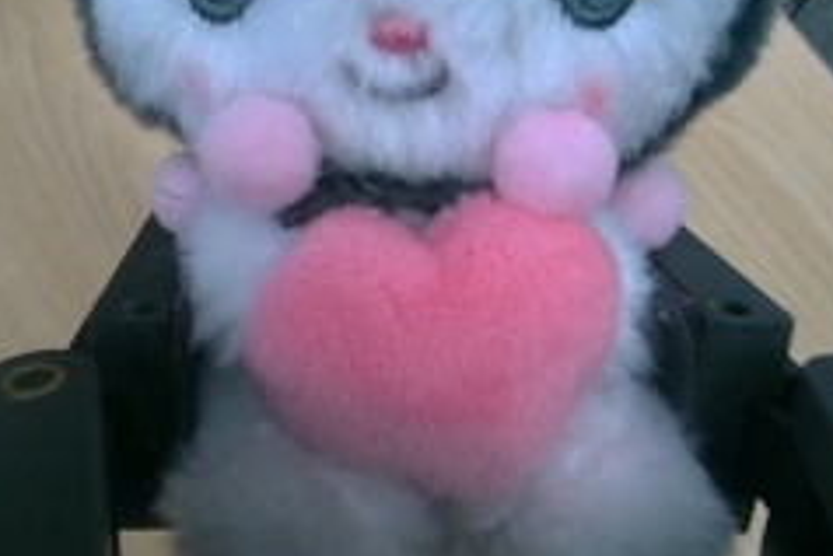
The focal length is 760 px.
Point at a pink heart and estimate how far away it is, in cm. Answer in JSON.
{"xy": [432, 333], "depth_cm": 6.5}
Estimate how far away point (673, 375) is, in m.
0.079
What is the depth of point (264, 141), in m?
0.067
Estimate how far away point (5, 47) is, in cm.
30.7
